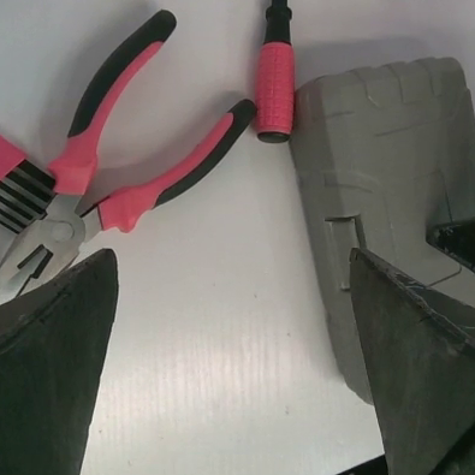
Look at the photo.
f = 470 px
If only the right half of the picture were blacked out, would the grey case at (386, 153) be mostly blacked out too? Yes
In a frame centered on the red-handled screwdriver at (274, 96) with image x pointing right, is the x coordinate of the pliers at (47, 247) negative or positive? Negative
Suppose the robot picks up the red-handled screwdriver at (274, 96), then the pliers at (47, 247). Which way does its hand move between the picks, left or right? Left
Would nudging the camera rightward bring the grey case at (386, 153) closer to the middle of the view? Yes
